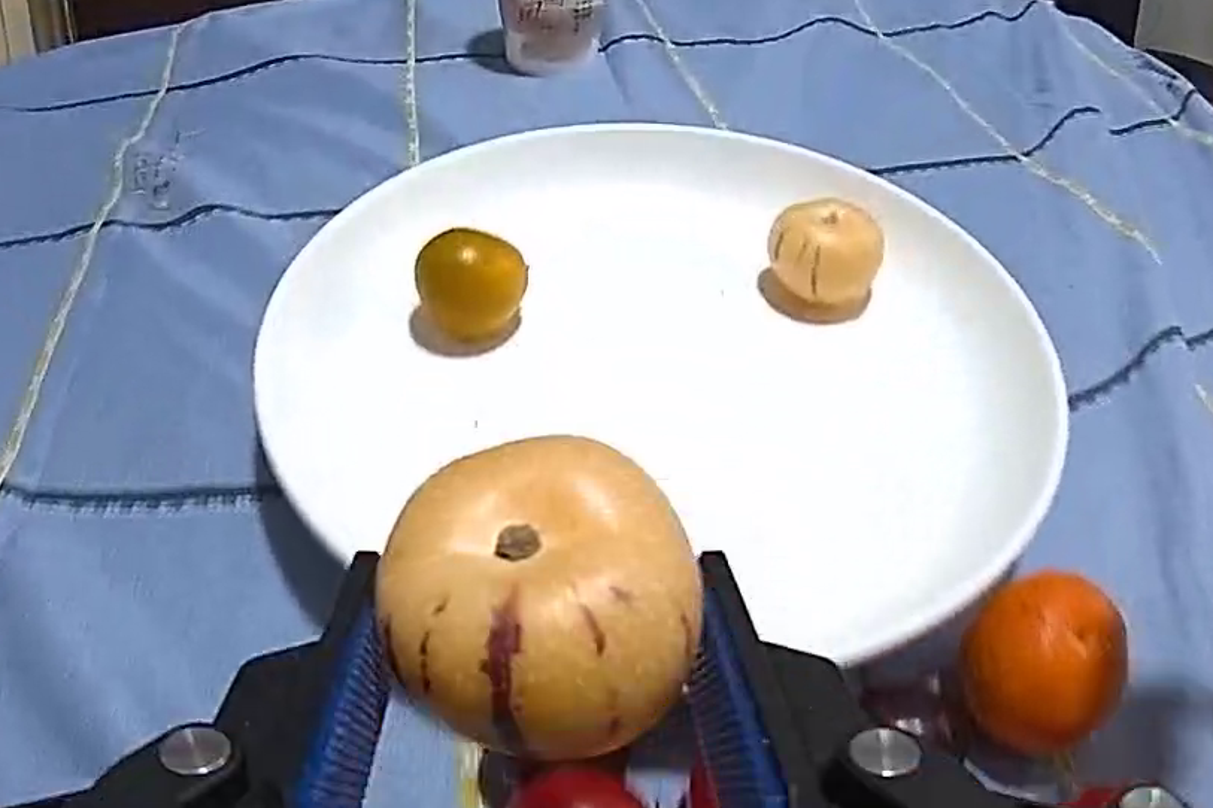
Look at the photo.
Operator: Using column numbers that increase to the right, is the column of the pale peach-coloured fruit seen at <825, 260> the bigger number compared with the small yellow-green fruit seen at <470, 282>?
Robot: yes
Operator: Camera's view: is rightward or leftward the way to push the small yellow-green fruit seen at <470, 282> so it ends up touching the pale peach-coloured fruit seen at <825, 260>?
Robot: rightward
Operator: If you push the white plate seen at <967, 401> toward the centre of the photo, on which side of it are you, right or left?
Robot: right
